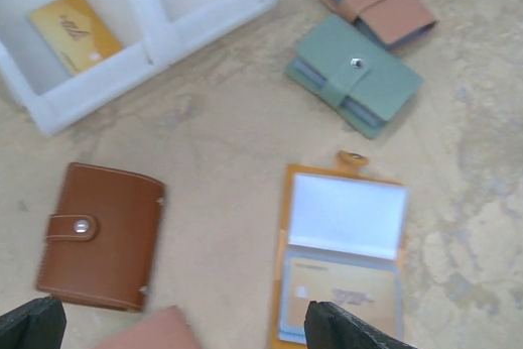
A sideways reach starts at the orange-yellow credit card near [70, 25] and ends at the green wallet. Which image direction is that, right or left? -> Right.
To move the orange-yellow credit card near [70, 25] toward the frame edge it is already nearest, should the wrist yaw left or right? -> Right.
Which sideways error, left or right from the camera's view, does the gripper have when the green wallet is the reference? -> Left.
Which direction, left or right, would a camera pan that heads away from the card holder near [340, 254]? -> Left.
